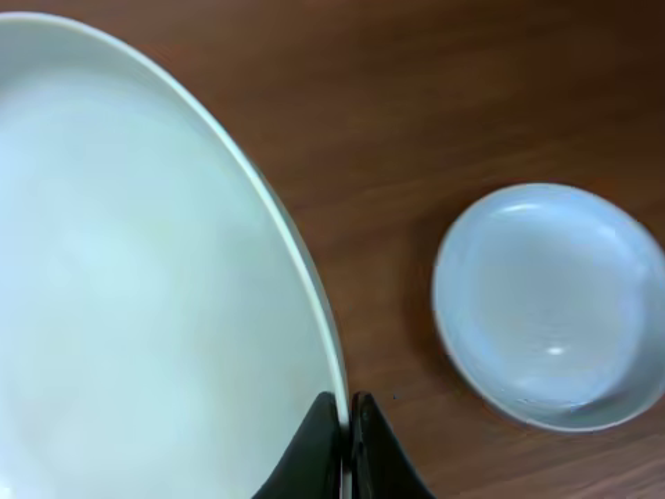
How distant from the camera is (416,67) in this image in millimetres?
420

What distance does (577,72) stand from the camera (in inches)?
16.48

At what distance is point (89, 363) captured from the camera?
12.1cm

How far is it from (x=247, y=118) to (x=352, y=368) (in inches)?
9.21

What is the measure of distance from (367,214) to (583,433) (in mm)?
228

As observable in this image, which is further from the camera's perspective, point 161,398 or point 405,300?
point 405,300

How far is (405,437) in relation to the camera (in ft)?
1.036

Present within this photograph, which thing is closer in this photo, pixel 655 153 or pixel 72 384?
pixel 72 384

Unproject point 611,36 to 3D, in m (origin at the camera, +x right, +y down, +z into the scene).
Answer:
(0.277, -0.211, 0.433)

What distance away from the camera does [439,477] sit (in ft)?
1.008

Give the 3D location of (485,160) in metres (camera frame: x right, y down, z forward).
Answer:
(0.134, -0.078, 0.388)

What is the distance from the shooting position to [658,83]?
41.5 cm

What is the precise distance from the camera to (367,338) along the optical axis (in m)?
0.339

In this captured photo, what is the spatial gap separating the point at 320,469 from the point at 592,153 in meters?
0.418

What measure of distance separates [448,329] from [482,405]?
2.43 inches

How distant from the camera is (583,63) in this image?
16.62 inches

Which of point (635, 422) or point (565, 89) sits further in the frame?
point (565, 89)
